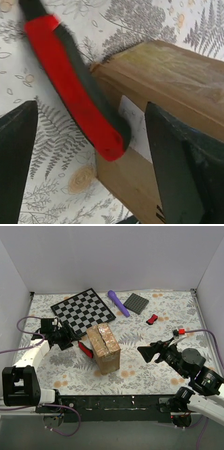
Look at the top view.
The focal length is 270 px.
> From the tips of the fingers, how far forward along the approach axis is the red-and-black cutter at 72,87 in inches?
1.6 inches
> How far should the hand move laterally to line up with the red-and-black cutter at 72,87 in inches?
0.6 inches to the left
